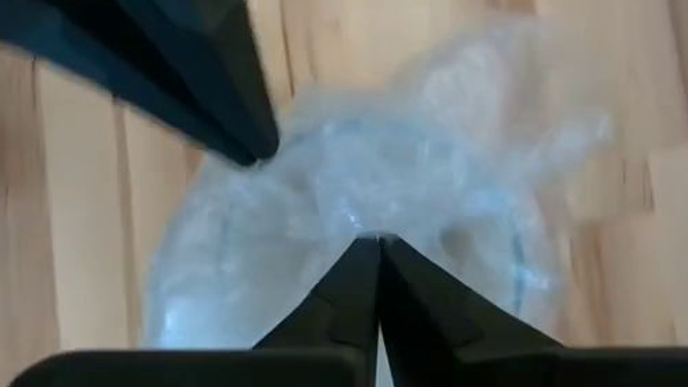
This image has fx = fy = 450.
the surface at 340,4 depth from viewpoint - 23.8 centimetres
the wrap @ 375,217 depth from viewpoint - 21.8 centimetres
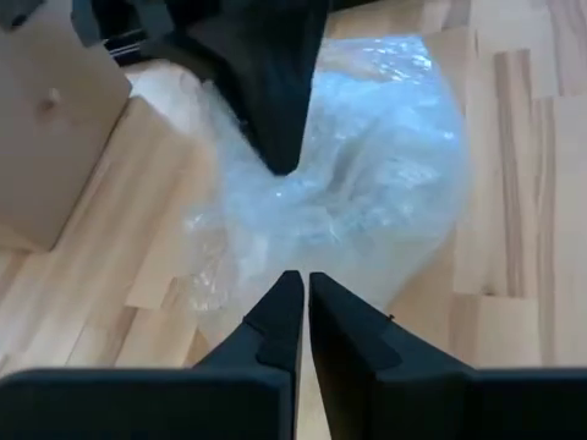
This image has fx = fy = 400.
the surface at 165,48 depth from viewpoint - 15.2 centimetres
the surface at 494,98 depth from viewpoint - 31.4 centimetres
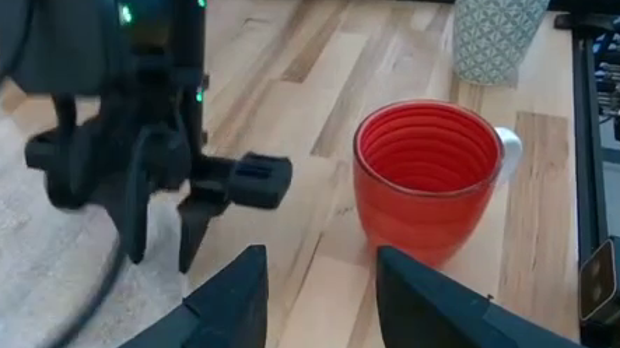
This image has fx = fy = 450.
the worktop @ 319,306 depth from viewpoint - 32.4 centimetres
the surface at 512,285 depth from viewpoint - 32.9 centimetres
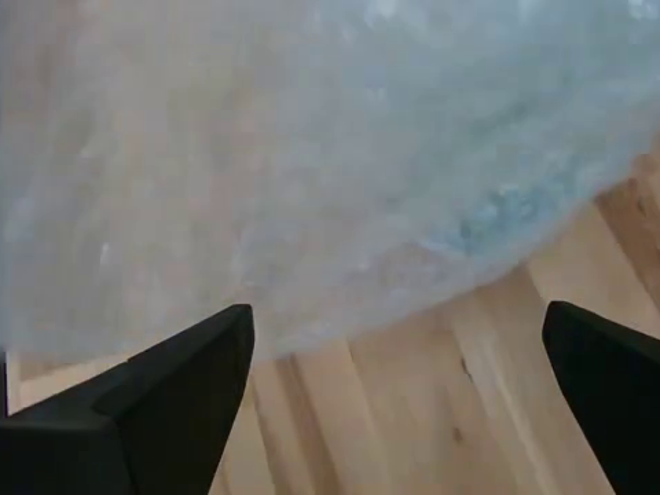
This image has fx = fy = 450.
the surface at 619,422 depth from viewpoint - 7.6 centimetres
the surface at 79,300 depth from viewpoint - 20.6 centimetres
